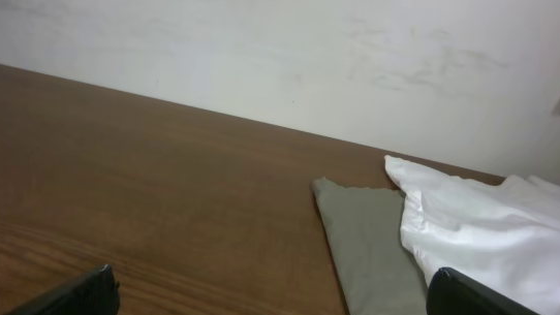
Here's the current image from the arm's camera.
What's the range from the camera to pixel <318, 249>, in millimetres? It's about 365 millimetres away.
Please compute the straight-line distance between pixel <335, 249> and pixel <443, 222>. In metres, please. Close to 0.150 metres.
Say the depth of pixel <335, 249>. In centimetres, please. 35.7 centimetres or so.
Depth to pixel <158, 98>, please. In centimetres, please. That's 66.2 centimetres.
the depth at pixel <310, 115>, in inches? I'd say 24.8 inches.
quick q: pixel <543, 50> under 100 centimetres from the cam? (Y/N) Y
